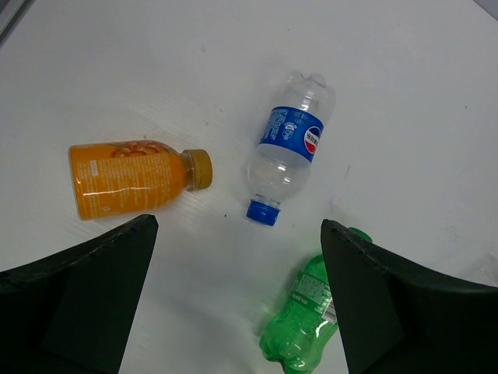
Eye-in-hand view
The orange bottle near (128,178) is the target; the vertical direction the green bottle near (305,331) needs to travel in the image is up.
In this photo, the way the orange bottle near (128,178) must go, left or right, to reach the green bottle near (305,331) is right.
